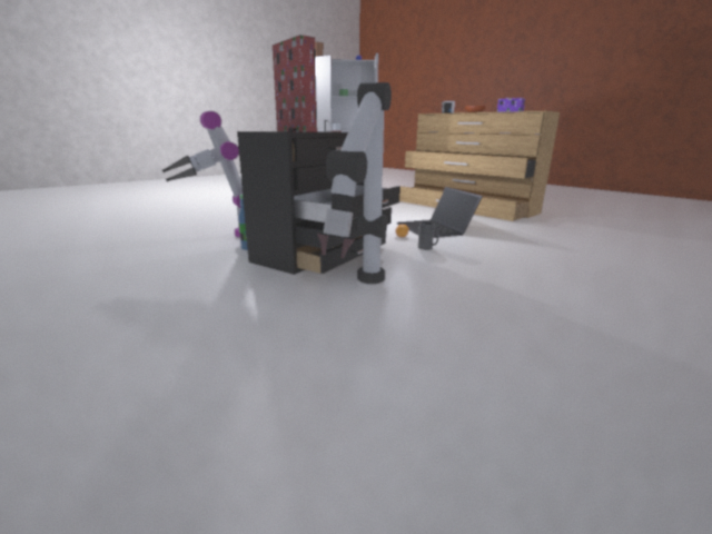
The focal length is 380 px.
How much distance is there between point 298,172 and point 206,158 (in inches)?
22.58

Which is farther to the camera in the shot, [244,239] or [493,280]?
[244,239]

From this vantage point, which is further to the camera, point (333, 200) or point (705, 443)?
point (333, 200)

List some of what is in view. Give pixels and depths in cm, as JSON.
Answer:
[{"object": "box", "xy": [295, 83], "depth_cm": 126.9}, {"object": "laptop", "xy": [450, 214], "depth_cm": 201.6}, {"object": "mug", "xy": [427, 235], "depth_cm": 162.1}]

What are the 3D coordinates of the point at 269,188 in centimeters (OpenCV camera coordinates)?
(-29.5, -26.8, 129.2)

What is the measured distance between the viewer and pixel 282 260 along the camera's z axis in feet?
4.460

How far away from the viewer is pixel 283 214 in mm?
1292

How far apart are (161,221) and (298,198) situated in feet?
3.590

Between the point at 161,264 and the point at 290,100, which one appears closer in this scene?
the point at 290,100

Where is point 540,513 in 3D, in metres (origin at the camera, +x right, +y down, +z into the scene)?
(0.251, 0.336, 0.515)

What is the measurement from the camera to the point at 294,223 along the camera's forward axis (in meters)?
1.291

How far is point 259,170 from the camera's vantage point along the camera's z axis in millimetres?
1294

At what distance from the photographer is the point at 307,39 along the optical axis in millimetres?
1208

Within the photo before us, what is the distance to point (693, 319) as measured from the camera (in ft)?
3.470

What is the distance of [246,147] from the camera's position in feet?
4.254

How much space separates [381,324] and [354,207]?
0.456 meters

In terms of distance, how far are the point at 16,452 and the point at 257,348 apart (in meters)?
0.436

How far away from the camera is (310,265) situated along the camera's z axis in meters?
1.328
